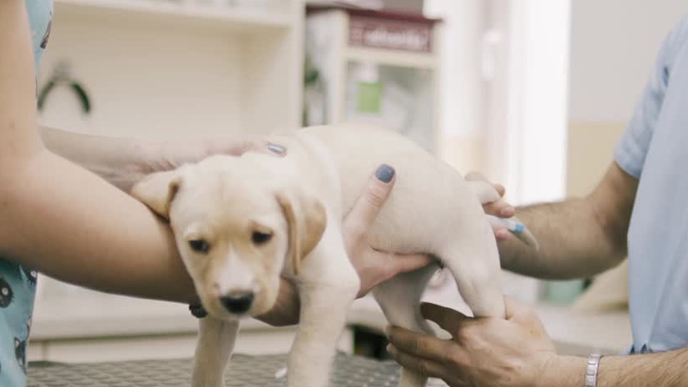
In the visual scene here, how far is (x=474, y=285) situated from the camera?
1028 mm

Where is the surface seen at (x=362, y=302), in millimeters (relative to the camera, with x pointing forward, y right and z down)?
(2322, 48, 285)

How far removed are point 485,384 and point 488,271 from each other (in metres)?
0.13

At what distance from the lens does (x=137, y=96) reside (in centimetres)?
258

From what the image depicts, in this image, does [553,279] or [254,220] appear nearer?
[254,220]

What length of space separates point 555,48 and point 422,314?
2.65m

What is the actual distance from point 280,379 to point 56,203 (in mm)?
698

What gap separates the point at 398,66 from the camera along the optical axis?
2725mm

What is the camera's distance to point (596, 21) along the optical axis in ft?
8.86

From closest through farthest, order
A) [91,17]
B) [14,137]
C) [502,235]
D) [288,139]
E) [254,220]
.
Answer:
[14,137]
[254,220]
[288,139]
[502,235]
[91,17]

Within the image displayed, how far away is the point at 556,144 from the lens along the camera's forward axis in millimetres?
3527

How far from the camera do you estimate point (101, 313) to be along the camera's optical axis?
6.39 feet

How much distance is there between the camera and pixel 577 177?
271 centimetres

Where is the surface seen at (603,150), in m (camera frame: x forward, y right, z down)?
(2.68, 0.77, -0.13)

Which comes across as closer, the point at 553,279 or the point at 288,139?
the point at 288,139

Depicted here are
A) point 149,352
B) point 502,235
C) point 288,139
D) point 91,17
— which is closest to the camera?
point 288,139

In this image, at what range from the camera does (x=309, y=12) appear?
104 inches

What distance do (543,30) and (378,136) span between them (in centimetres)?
281

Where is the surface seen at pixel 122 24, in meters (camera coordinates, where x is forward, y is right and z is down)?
(2.53, -0.63, -0.48)

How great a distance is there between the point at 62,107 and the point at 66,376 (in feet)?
4.47

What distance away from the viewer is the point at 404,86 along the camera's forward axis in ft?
9.06

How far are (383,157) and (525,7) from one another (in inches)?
112

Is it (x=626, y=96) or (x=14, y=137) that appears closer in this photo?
(x=14, y=137)
